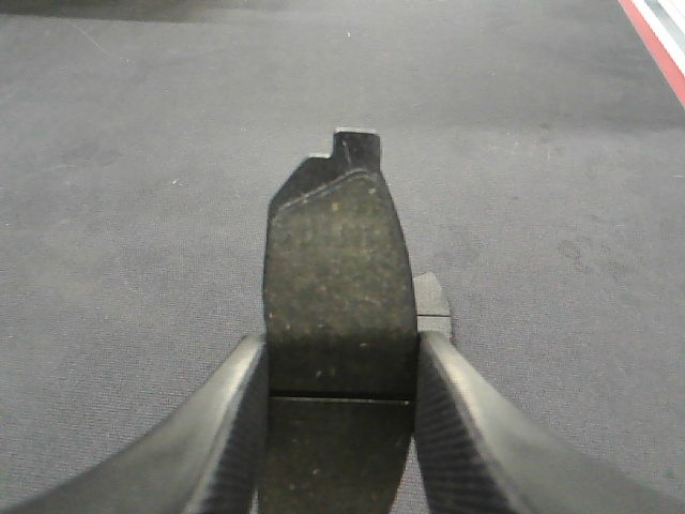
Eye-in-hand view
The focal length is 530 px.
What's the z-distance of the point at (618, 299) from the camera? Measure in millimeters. 464
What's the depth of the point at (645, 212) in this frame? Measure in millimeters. 544
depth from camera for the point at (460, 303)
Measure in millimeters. 464
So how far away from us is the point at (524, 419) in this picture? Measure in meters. 0.086
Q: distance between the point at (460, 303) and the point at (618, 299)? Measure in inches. 5.4
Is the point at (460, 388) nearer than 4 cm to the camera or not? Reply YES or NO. NO
